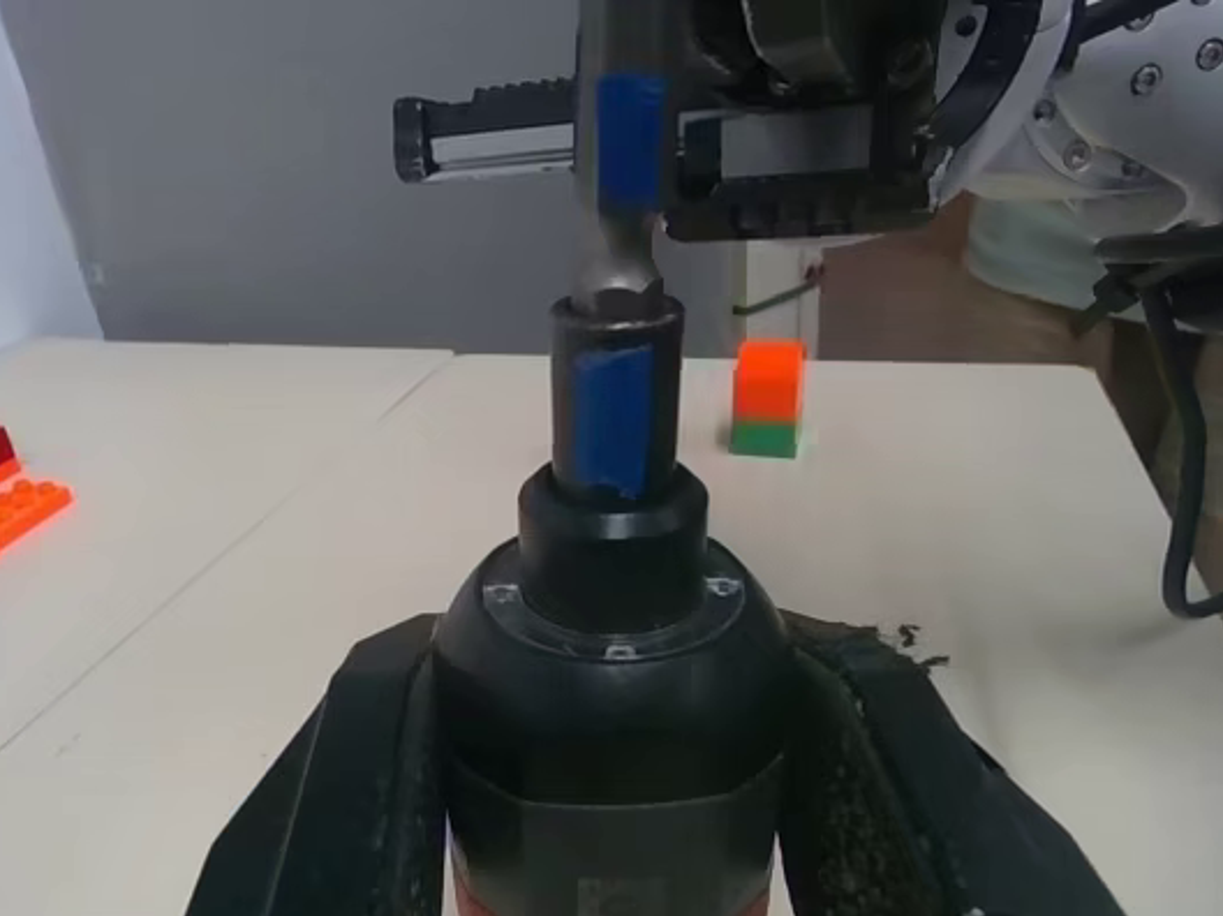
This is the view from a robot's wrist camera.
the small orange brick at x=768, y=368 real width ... 3 cm
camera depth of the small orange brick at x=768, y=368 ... 46 cm
